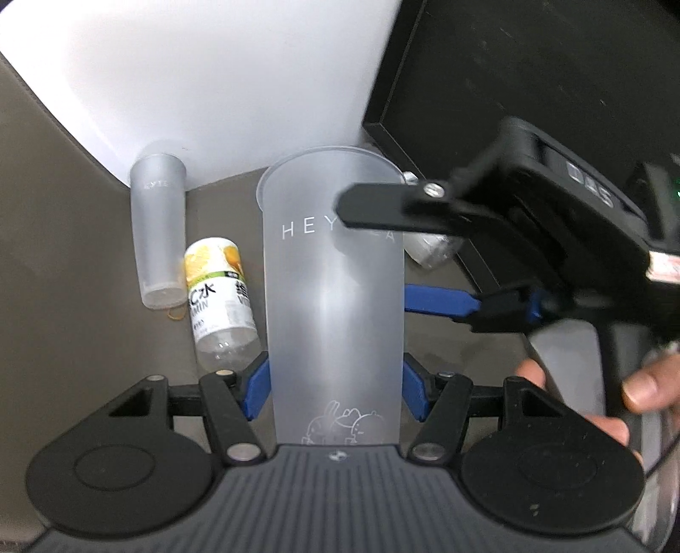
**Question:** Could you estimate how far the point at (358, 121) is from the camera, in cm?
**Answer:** Roughly 45.6 cm

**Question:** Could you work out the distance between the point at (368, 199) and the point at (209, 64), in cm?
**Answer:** Roughly 33.8 cm

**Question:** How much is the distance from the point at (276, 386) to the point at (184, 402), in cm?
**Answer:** Roughly 4.5 cm

